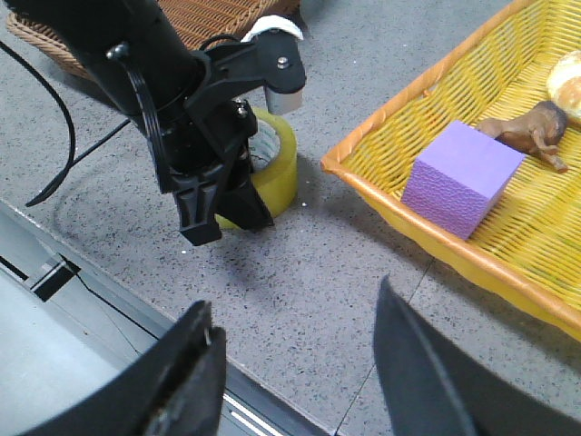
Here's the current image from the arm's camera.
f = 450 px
Range to the purple sponge block? Reply in plain English.
Somewhere near 32.2 cm.

If you want to line up with the purple sponge block, is it a left or a right move? Reply in plain English.
Right.

